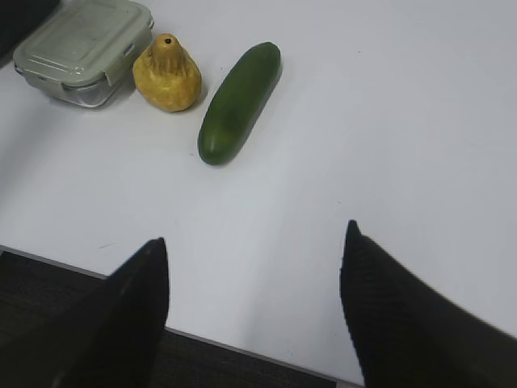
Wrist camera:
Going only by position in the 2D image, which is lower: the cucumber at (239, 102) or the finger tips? the finger tips
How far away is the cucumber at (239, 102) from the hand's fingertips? around 30.7 cm
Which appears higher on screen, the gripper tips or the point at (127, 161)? the point at (127, 161)
